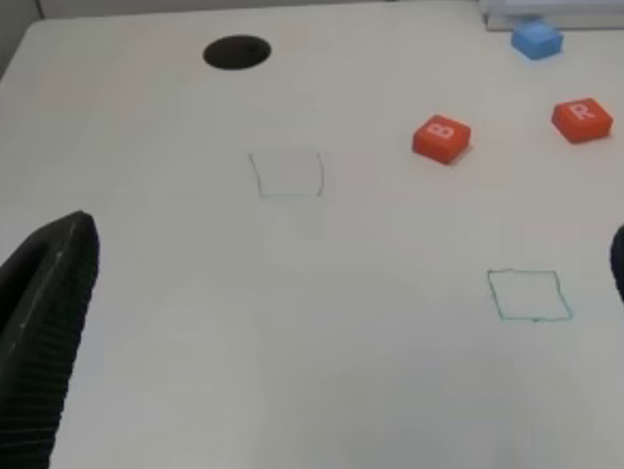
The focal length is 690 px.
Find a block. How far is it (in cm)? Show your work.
Location: (580, 118)
Edge pixels: (557, 125), (609, 115)
Size in the image = √((609 − 557)² + (125 − 115)²) = 53 px
Physical size ≈ 3.6 cm
Depth = focal length × physical size ÷ size in the image = 690 × 3.6 ÷ 53 = 46.9 cm
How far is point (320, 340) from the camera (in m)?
0.374
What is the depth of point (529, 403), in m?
0.343
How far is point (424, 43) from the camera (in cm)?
58.5
